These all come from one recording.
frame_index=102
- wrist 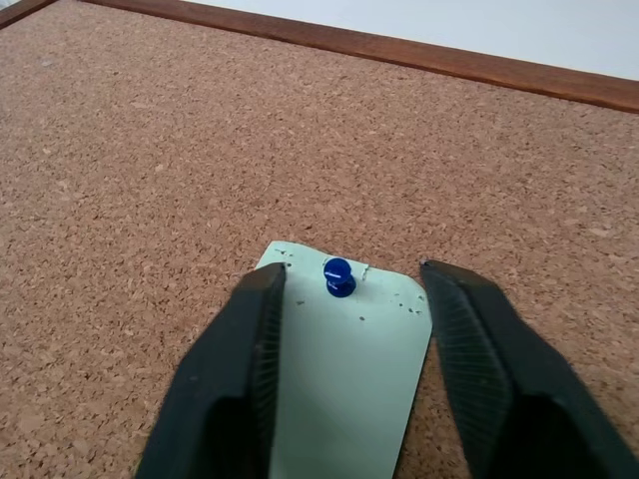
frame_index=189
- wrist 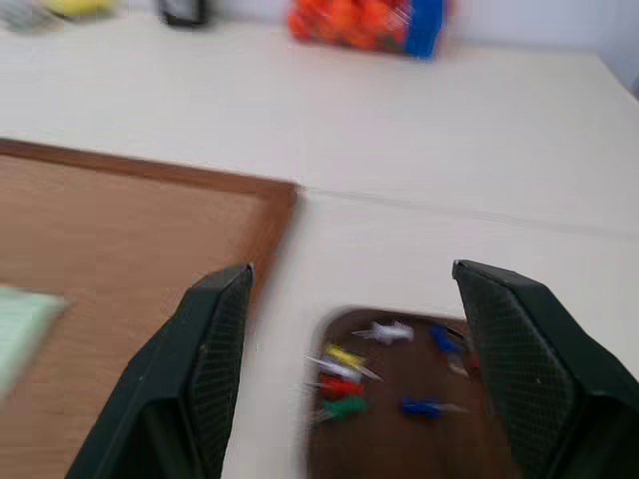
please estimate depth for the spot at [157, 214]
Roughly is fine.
25 cm

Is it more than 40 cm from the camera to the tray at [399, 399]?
no

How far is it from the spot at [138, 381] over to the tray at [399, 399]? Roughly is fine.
13 cm

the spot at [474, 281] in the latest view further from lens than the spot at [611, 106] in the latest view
no

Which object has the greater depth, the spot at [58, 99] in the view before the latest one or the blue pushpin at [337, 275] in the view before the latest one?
the spot at [58, 99] in the view before the latest one

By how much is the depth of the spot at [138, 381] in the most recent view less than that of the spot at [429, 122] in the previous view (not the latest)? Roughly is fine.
9 cm

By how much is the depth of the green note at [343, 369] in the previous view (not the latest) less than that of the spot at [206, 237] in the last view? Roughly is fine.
14 cm

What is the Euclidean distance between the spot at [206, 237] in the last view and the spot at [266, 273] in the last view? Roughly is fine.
5 cm

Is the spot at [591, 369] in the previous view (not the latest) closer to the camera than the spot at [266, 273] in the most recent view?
yes

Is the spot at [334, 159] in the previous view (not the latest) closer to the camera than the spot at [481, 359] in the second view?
no

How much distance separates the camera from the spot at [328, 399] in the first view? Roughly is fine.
9 cm

